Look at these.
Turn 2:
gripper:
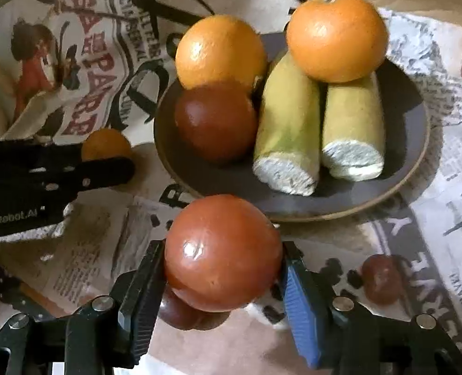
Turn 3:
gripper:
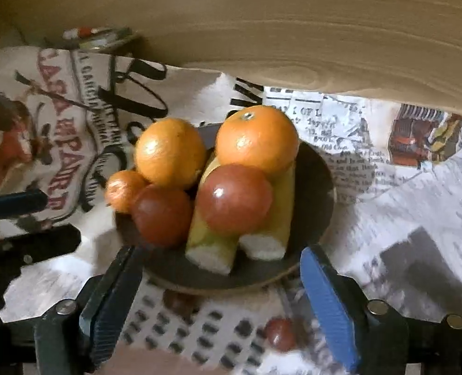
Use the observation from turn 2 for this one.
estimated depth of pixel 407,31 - 22.7 centimeters
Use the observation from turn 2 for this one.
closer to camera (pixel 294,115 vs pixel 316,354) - pixel 316,354
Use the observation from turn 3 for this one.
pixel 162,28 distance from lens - 32.6 centimeters
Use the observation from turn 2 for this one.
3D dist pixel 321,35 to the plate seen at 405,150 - 8.2 centimeters
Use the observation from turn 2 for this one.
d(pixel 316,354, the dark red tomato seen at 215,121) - 12.3 centimeters
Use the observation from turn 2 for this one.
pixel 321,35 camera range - 13.3 centimeters
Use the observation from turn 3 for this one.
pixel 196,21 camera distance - 30.8 centimeters
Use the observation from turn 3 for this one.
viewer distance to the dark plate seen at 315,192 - 23.9 centimeters
